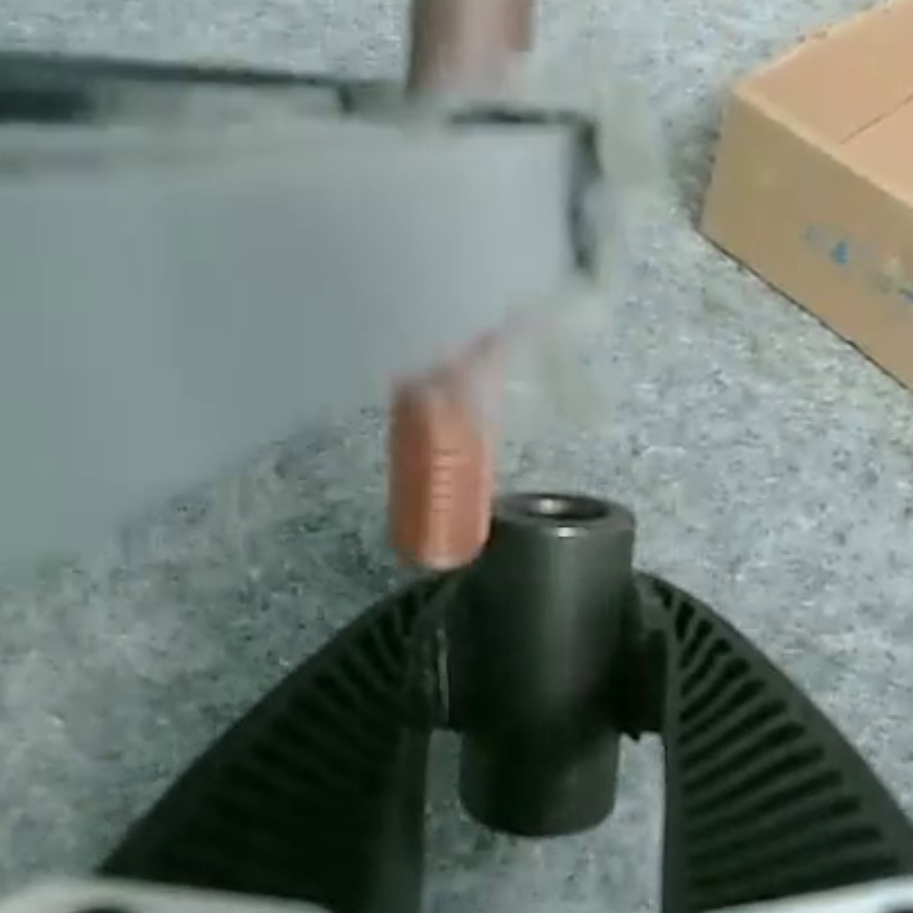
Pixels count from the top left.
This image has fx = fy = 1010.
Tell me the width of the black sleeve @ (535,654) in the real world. About 0.023 meters across.
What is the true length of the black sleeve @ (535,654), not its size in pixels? Probably 0.038 meters.
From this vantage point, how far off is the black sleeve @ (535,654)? Roughly 0.113 meters.
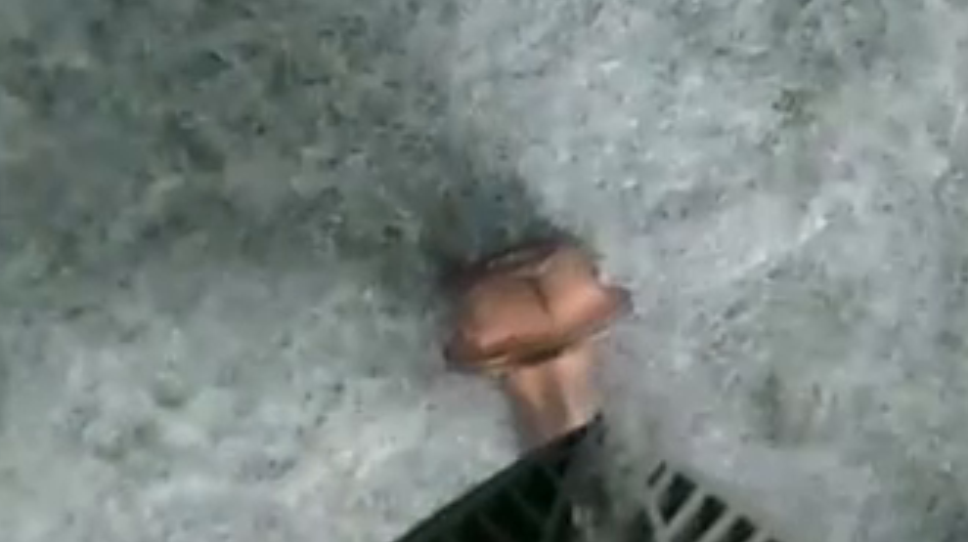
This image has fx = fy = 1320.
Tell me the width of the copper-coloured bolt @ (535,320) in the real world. About 0.020 meters across.
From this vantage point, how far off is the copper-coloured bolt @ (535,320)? Roughly 0.141 meters.
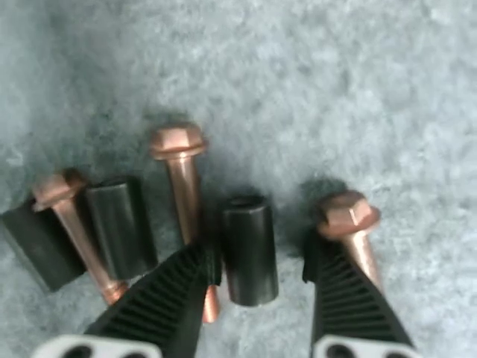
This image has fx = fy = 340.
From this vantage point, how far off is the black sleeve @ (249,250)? Roughly 0.102 meters.
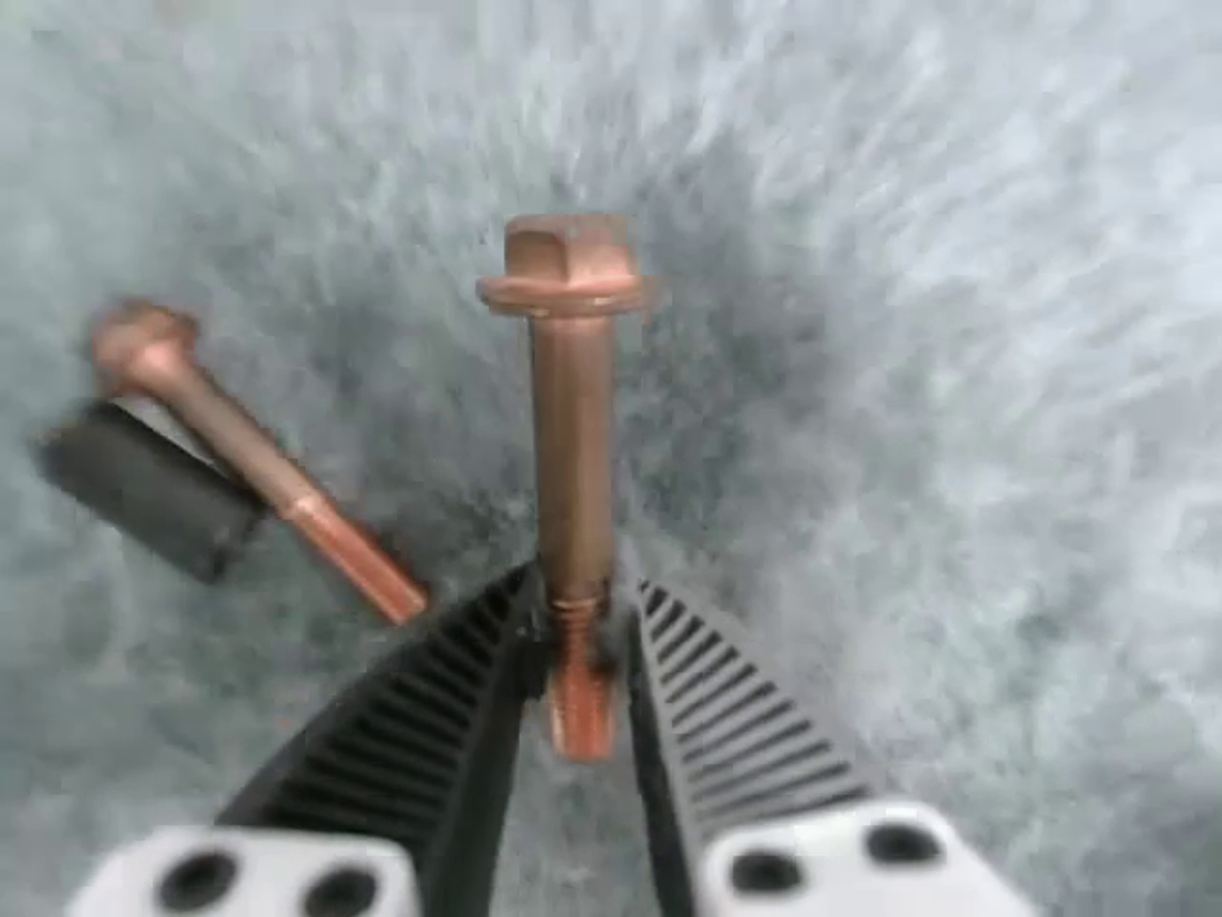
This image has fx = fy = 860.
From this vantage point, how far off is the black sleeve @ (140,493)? Roughly 0.161 meters.
